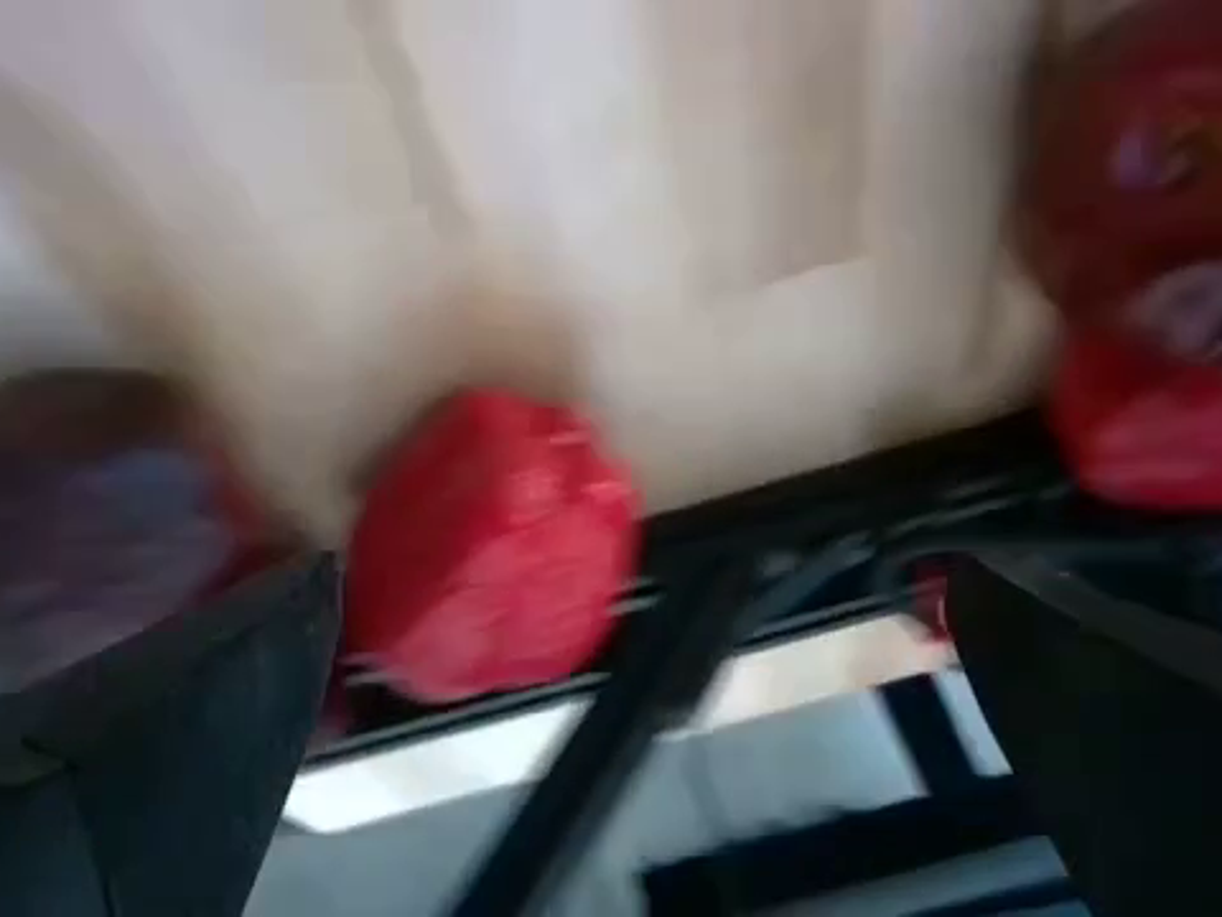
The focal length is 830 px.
If a detector's box slid from the dark apple onto the red pepper seen at (492,541) by mistake, did it slide right or left?
(1) left
(2) right
2
Going to the red pepper seen at (492,541) after the dark apple, would the gripper head right or left?
(1) right
(2) left
1
